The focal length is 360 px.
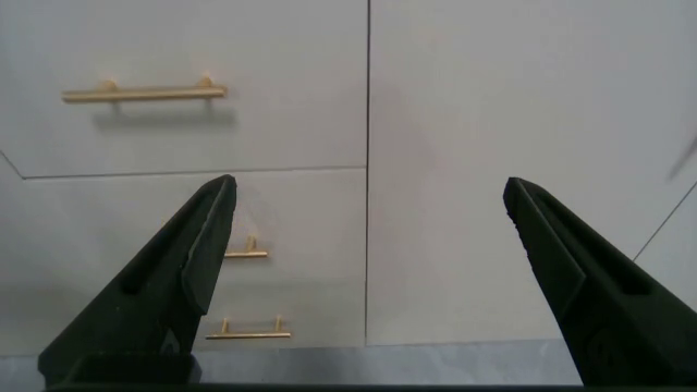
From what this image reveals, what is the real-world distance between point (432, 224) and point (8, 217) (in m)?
0.513

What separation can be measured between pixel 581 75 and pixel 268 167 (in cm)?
30.2

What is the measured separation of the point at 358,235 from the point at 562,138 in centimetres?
25.5

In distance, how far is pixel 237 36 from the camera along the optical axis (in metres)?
0.273

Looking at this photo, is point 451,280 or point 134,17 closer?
point 134,17

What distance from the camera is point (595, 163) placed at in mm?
386

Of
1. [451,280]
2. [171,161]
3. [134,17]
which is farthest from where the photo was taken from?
[451,280]

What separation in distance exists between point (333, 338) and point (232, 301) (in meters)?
0.235

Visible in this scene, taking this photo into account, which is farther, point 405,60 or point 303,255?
point 303,255

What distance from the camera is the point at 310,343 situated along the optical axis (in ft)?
2.416

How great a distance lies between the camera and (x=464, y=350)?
2.398 ft

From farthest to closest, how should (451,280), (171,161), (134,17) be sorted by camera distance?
(451,280)
(171,161)
(134,17)

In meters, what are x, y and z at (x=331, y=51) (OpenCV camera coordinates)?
(-0.012, -0.116, 0.284)

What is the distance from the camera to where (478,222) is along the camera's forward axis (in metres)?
0.457

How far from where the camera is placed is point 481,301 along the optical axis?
61.5cm

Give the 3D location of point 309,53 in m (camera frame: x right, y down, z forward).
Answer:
(-0.030, -0.115, 0.285)

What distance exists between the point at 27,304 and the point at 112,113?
1.576ft

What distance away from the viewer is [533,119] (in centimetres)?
33.6

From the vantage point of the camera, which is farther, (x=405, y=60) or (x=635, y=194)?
(x=635, y=194)

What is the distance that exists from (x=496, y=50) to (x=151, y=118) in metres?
0.306

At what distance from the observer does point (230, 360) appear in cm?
74.3

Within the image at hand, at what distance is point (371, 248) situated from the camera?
0.485 m

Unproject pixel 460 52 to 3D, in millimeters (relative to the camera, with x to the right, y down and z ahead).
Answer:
(92, -116, 286)
